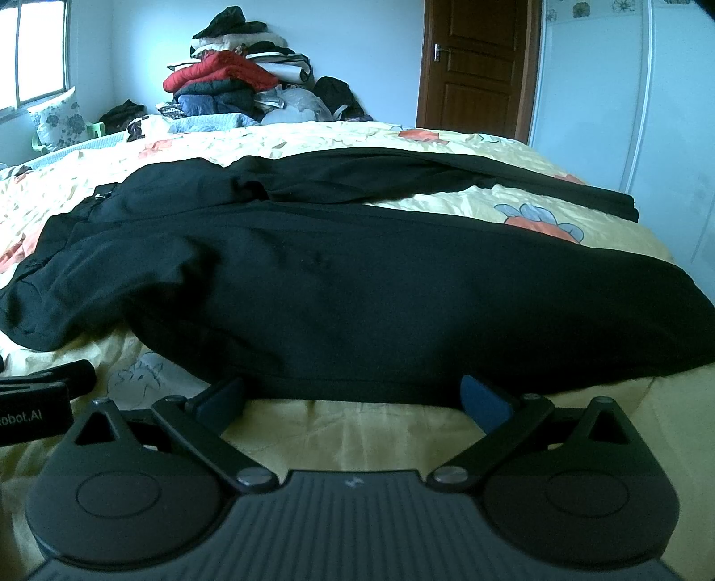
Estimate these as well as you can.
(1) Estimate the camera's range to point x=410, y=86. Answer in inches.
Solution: 81.9 inches.
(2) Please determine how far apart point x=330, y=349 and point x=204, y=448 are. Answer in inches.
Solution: 3.4 inches.
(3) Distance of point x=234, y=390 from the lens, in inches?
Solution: 4.7 inches.
